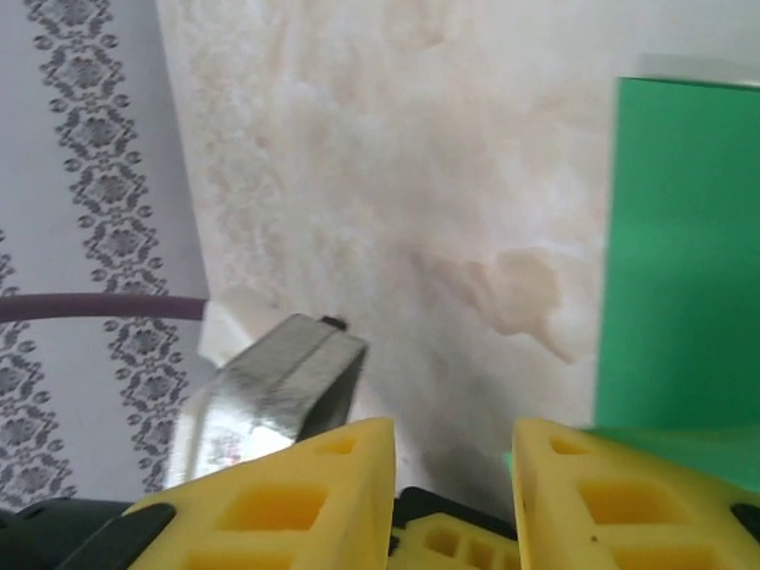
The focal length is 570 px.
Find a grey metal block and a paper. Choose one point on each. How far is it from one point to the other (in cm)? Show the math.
Grey metal block: at (280, 383), depth ≈ 12.6 cm
Paper: at (754, 253), depth ≈ 9.6 cm
Difference across the image ≈ 9.5 cm
Depth difference = 12.6 - 9.6 = 3.0 cm
Distance = √(difference across the image² + depth difference²) = √(9.5² + 3.0²) = 10.0 cm
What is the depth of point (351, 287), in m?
0.253
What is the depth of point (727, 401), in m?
0.106
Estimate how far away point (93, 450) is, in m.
0.615
